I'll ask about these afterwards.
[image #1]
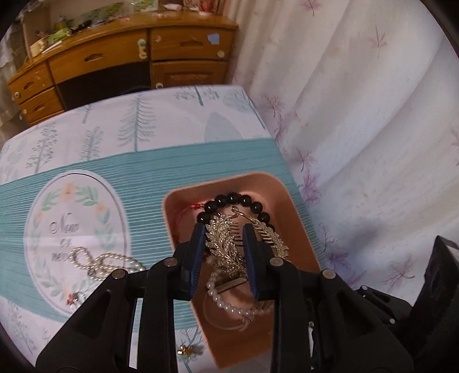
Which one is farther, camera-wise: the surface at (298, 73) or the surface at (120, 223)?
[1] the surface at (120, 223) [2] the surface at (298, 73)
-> 2
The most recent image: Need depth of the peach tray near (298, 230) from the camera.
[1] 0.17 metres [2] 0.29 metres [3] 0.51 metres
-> 1
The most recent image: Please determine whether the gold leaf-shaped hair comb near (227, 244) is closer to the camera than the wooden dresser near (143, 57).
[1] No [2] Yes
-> 2
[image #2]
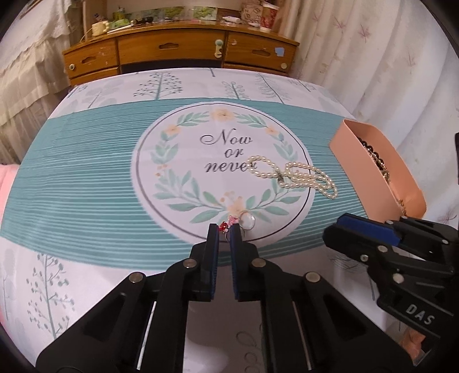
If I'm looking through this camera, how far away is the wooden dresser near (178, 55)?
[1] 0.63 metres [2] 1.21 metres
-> 1
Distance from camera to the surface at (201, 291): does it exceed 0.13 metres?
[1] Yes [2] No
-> 2
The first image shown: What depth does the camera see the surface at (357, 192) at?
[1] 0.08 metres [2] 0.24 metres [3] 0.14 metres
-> 2
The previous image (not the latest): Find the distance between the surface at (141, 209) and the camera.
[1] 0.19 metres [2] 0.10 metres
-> 1
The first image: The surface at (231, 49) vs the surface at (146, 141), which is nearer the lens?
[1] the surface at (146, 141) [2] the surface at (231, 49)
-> 1
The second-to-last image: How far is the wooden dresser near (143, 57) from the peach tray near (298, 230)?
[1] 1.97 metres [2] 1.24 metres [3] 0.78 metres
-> 3
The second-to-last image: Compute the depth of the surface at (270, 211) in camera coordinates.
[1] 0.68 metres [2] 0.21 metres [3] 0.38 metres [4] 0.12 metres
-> 2
